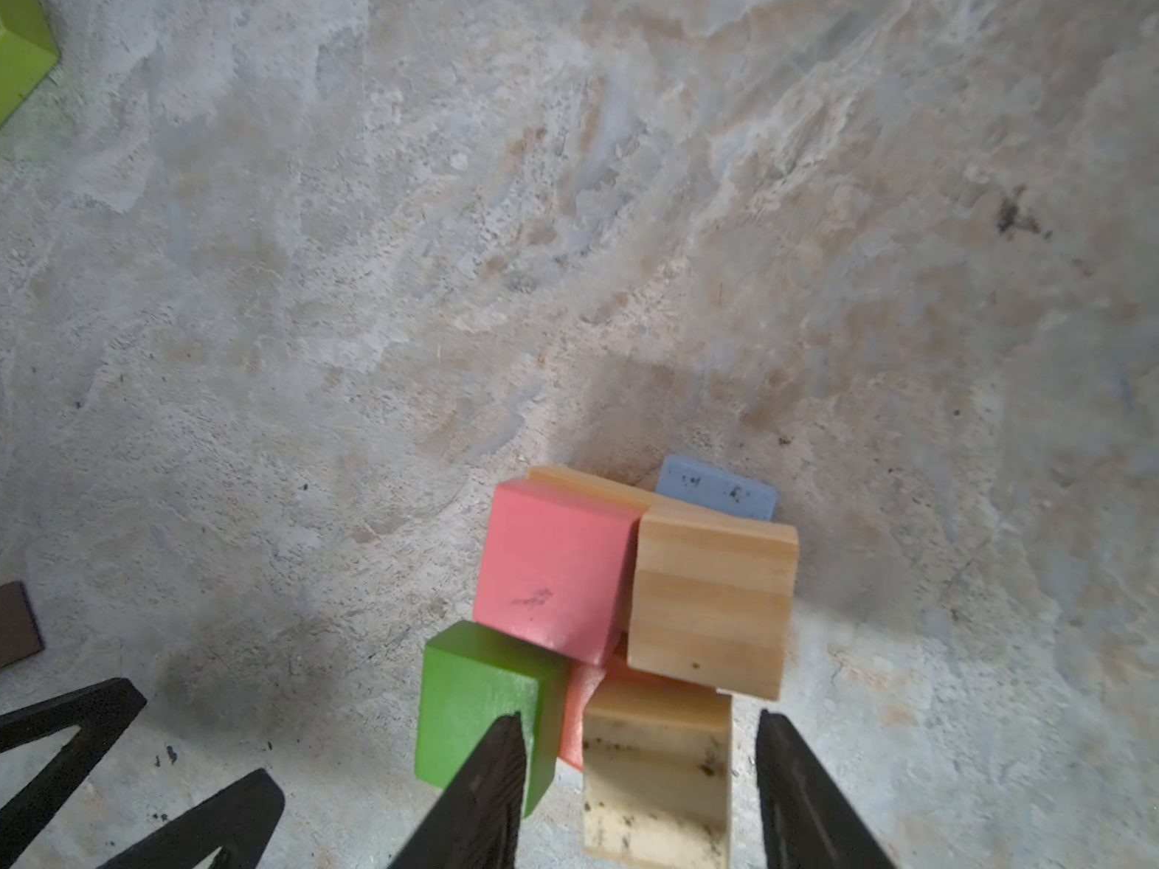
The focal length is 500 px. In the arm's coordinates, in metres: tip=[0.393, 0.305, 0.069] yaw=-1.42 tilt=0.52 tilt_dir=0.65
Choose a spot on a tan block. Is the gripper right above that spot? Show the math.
Tan block: pixel (656, 729)
Going straight down, the gripper lands at: (638, 732)
Error right in the image ≈ 0.004 m
Error up in the image ≈ 0.001 m
Image right, in the arm's axes = (cos(yaw), sin(yaw)) = (cos(-1.42), sin(-1.42)) = (0.150, -0.989)
Image up, in the arm's axes = (-sin(yaw), cos(yaw)) = (0.989, 0.150)
Move = error right × image right + error up × image up = 0.004 × (0.150, -0.989) + 0.001 × (0.989, 0.150) = (0.002, -0.004) m
Goal = tip + move = (0.393, 0.305) + (0.002, -0.004) = (0.395, 0.301) m
Length of the move = √(0.002² + (-0.004)²) = 0.004 m
Lined up (within 0.02 m)? 0.004 < 0.02, so yes
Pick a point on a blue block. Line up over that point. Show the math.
Blue block: pixel (695, 483)
Going straight down, the gripper lands at: (638, 732)
Error right in the image ≈ 0.008 m
Error up in the image ≈ 0.045 m
Image right, in the arm's axes = (cos(yaw), sin(yaw)) = (cos(-1.42), sin(-1.42)) = (0.150, -0.989)
Image up, in the arm's axes = (-sin(yaw), cos(yaw)) = (0.989, 0.150)
Move = error right × image right + error up × image up = 0.008 × (0.150, -0.989) + 0.045 × (0.989, 0.150) = (0.046, -0.001) m
Goal = tip + move = (0.393, 0.305) + (0.046, -0.001) = (0.439, 0.304) m
Length of the move = √(0.046² + (-0.001)²) = 0.046 m
Lined up to begin with (within 0.02 m)? 0.046 ≥ 0.02, so no
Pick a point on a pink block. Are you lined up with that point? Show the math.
Pink block: pixel (557, 560)
Going straight down, the gripper lands at: (638, 732)
Error right in the image ≈ -0.016 m
Error up in the image ≈ 0.032 m
Image right, in the arm's axes = (cos(yaw), sin(yaw)) = (cos(-1.42), sin(-1.42)) = (0.150, -0.989)
Image up, in the arm's axes = (-sin(yaw), cos(yaw)) = (0.989, 0.150)
Move = error right × image right + error up × image up = -0.016 × (0.150, -0.989) + 0.032 × (0.989, 0.150) = (0.029, 0.021) m
Goal = tip + move = (0.393, 0.305) + (0.029, 0.021) = (0.422, 0.326) m
Length of the move = √(0.029² + 0.021²) = 0.036 m
Lined up (within 0.02 m)? 0.036 ≥ 0.02, so no
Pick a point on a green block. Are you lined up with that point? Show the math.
Green block: pixel (488, 676)
Going straight down, the gripper lands at: (638, 732)
Error right in the image ≈ -0.033 m
Error up in the image ≈ 0.007 m
Image right, in the arm's axes = (cos(yaw), sin(yaw)) = (cos(-1.42), sin(-1.42)) = (0.150, -0.989)
Image up, in the arm's axes = (-sin(yaw), cos(yaw)) = (0.989, 0.150)
Move = error right × image right + error up × image up = -0.033 × (0.150, -0.989) + 0.007 × (0.989, 0.150) = (0.002, 0.034) m
Goal = tip + move = (0.393, 0.305) + (0.002, 0.034) = (0.395, 0.339) m
Length of the move = √(0.002² + 0.034²) = 0.034 m
Lined up (within 0.02 m)? 0.034 ≥ 0.02, so no
